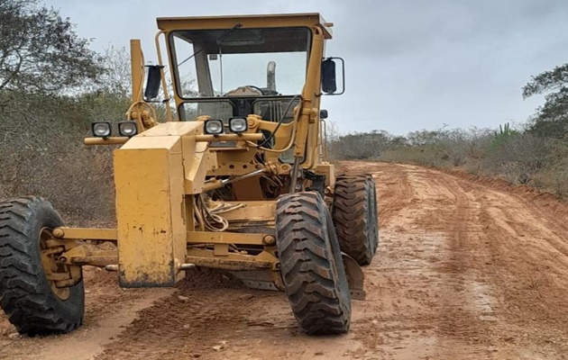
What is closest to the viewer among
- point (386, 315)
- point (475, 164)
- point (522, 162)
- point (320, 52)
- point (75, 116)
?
point (386, 315)

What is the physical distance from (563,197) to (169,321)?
1320 centimetres

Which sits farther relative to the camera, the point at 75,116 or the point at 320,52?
the point at 75,116

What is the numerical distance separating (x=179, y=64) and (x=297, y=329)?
3.59 meters

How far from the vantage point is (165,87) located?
817 centimetres

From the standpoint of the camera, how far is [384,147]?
4978 centimetres

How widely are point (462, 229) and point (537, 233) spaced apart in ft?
4.12

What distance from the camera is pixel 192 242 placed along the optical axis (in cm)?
579

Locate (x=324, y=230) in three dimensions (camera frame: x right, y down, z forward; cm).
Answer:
(30, 38, 557)

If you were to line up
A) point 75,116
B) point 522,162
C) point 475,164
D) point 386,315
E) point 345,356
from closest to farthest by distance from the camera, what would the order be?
point 345,356, point 386,315, point 75,116, point 522,162, point 475,164

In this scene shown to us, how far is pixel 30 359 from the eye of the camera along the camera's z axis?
17.3ft

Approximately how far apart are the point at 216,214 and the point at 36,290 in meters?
1.78

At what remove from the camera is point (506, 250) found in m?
10.3

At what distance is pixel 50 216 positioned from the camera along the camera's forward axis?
5977mm

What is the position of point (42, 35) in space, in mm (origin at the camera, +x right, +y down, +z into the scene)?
(-4303, -2582, 13422)

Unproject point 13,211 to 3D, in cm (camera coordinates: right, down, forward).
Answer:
(-203, 24, 566)

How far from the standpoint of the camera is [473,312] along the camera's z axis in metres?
6.59

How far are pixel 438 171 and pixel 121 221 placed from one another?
2661 centimetres

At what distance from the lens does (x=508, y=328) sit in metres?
6.00

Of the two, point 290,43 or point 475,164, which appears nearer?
point 290,43

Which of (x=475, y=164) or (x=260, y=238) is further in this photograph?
(x=475, y=164)

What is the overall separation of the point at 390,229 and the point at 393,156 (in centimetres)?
3033

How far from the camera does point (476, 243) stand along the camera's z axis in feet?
36.2
